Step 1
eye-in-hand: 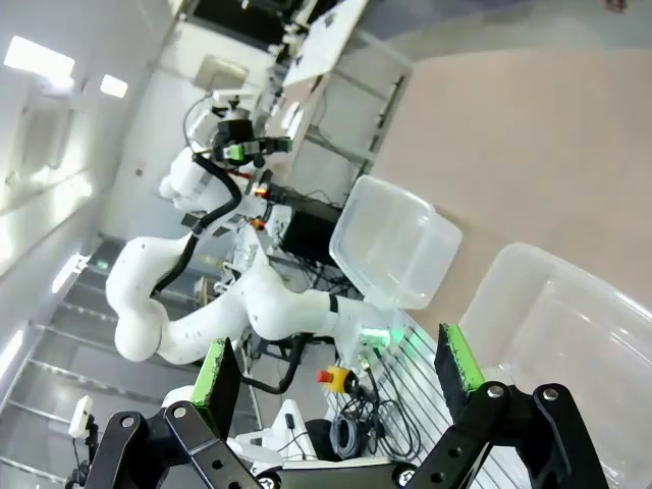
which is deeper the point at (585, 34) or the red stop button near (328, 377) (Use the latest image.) the point at (585, 34)
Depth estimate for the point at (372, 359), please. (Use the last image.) 95.7 cm
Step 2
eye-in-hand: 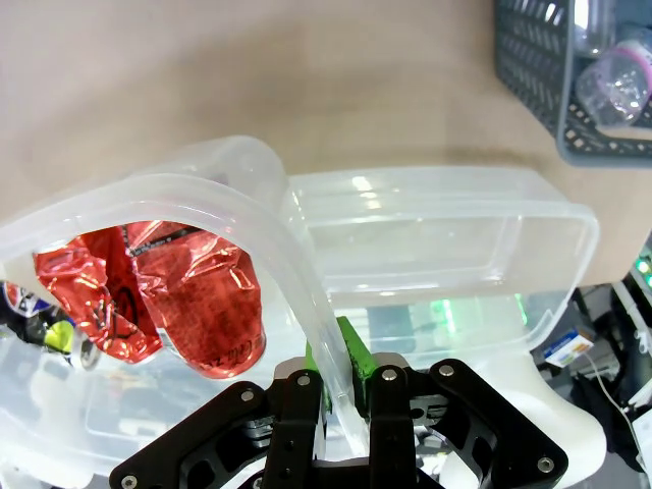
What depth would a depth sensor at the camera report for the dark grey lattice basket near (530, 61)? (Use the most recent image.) 20.2 cm
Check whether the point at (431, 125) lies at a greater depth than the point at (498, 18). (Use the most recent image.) yes
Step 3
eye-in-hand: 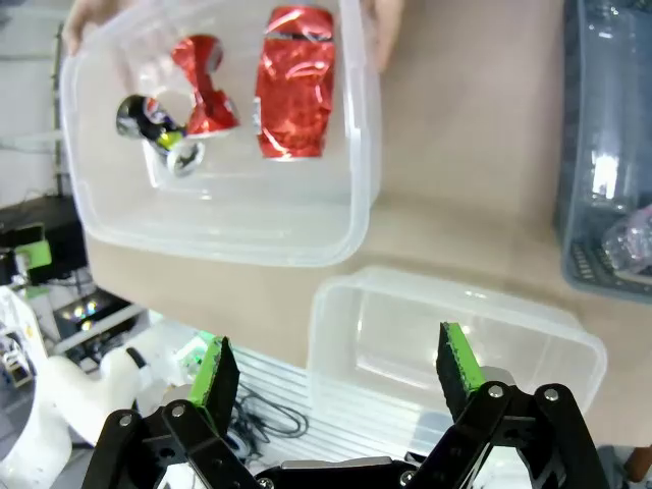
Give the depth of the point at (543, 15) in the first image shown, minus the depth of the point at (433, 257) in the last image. 106.0 cm
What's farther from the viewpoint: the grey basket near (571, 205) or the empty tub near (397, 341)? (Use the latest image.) the empty tub
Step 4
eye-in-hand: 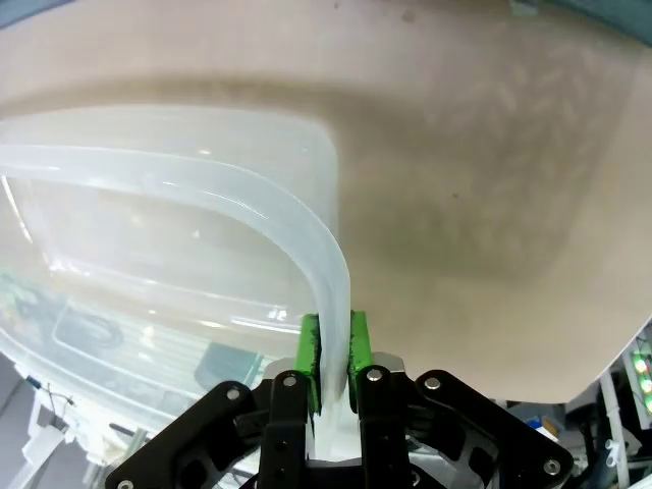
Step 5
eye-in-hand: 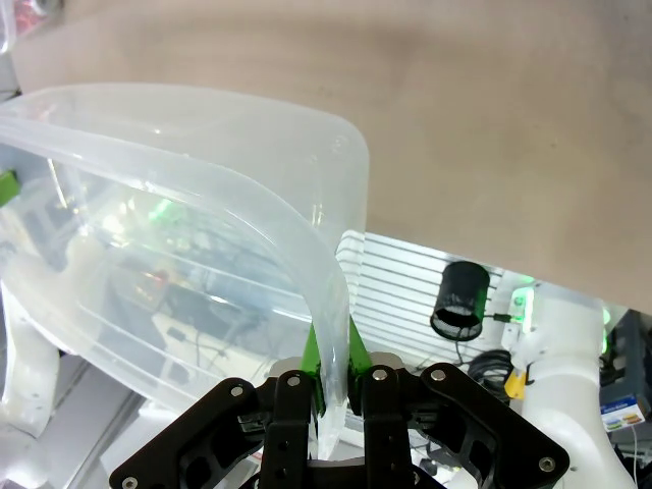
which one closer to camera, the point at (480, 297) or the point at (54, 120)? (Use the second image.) the point at (54, 120)
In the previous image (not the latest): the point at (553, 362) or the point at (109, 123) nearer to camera the point at (109, 123)
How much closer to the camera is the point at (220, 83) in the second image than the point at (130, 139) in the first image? 424.7 cm
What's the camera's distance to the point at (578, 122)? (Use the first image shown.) 46.1 cm
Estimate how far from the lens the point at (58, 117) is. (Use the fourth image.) 19.0 cm
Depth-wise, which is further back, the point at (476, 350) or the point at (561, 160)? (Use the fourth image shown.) the point at (476, 350)
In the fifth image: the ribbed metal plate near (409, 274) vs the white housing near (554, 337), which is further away the ribbed metal plate
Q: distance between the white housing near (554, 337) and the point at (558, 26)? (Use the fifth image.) 37.7 cm
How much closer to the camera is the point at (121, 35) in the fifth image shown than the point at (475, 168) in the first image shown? 32.2 cm
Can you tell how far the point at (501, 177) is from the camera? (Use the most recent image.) 29.7 cm
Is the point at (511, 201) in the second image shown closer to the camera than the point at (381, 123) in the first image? yes
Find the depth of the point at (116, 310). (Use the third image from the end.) 217.6 cm
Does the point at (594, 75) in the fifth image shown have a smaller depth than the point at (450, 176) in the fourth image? no
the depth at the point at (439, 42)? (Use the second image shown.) 25.2 cm
